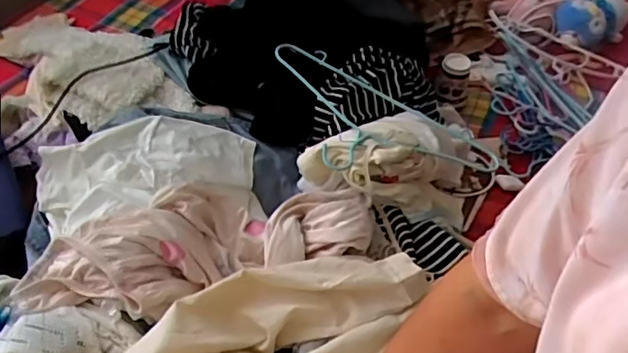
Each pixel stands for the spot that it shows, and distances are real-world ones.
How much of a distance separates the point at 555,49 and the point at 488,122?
1.144ft

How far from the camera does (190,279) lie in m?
0.805

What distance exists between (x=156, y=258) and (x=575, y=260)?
0.616m

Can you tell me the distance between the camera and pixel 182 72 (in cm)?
106.4

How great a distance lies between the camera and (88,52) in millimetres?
1032

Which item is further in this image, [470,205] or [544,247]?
[470,205]

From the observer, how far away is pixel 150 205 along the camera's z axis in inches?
32.52

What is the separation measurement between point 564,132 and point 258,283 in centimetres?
77.8

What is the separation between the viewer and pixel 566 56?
4.525 feet

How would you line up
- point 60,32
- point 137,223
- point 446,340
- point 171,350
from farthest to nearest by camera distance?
point 60,32, point 137,223, point 171,350, point 446,340

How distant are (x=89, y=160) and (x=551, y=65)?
1.097 metres

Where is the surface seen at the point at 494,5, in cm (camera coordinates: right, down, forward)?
(48.3, -45.8, 146.2)

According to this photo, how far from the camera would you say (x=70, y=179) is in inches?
35.17

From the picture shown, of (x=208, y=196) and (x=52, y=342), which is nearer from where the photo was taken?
(x=52, y=342)

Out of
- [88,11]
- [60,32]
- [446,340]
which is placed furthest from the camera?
[88,11]

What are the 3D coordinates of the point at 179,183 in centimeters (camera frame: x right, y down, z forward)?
(-21.1, 1.1, 85.4)

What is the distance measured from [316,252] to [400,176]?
0.213 meters

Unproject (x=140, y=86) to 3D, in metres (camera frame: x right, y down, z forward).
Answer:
(-0.323, -0.168, 1.015)

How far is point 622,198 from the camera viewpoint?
0.252 metres

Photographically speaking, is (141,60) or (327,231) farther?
(141,60)

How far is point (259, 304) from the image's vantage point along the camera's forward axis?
78.9 centimetres

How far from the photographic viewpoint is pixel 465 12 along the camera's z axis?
146.4 centimetres

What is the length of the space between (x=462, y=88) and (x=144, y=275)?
31.67 inches
